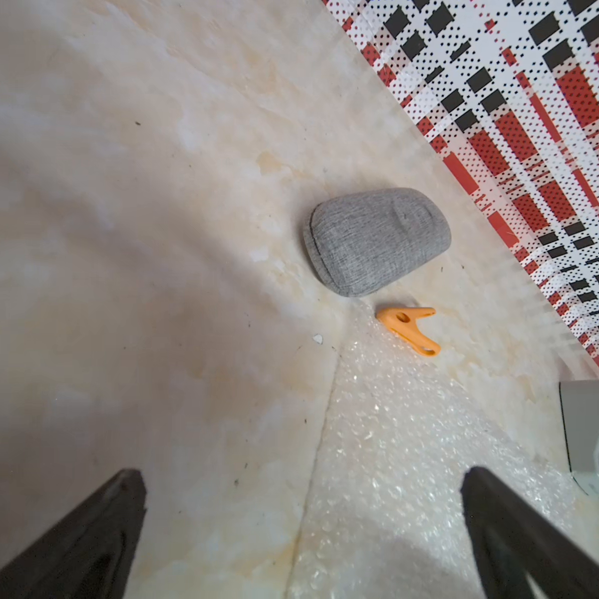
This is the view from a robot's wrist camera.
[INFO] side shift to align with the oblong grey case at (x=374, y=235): right by 4.4 centimeters
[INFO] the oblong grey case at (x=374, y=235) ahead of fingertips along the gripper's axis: 13.4 centimeters
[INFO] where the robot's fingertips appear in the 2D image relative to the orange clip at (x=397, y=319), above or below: below
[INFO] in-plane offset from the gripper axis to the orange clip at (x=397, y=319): right by 6.9 centimeters / down by 3.4 centimeters
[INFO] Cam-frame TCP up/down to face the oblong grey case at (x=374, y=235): up
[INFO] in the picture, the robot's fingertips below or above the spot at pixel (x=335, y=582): above
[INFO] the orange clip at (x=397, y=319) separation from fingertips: 16.4 centimeters
